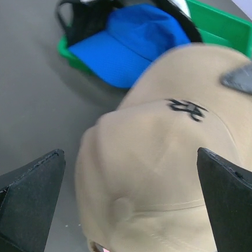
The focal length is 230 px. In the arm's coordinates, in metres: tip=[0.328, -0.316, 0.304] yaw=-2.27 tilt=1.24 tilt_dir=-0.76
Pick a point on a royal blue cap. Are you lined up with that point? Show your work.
Royal blue cap: pixel (125, 42)
Going straight down, the gripper lands at: (120, 167)
Gap right in the picture ~ 0.022 m
Gap up in the picture ~ 0.247 m
Picture right, in the arm's axes = (cos(yaw), sin(yaw)) = (cos(-2.27), sin(-2.27)) = (-0.644, -0.765)
Picture up, in the arm's axes = (-sin(yaw), cos(yaw)) = (0.765, -0.644)
Move = gap right * picture right + gap up * picture up = 0.022 * (-0.644, -0.765) + 0.247 * (0.765, -0.644) = (0.175, -0.176) m
Goal = tip + move = (0.328, -0.316) + (0.175, -0.176) = (0.503, -0.492) m
Length of the move = sqrt(0.175**2 + (-0.176)**2) = 0.248 m
Lined up (within 0.02 m)? 0.248 >= 0.02, so no
